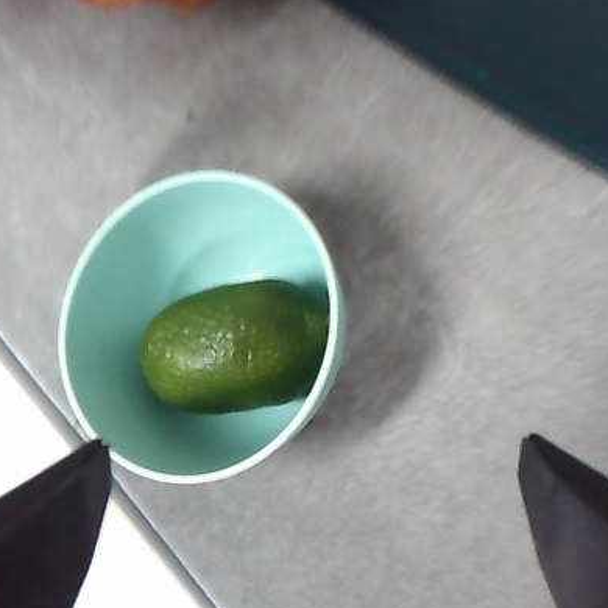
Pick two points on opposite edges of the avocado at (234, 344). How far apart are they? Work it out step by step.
True size ≈ 4.9 cm
Opposite edges: (227, 285), (243, 409)
Size in pixels = √((243 - 227)² + (409 - 285)²) = 125 px
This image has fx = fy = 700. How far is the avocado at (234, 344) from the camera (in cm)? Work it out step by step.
Distance from the camera = focal length · true size / size in pixels = 700 · 4.9 / 125 = 27.4 cm
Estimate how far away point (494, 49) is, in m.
0.302
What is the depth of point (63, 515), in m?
0.103
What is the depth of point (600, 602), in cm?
9.5
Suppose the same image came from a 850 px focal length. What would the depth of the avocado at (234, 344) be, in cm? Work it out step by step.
Distance from the camera = focal length · true size / size in pixels = 850 · 4.9 / 125 = 33.3 cm
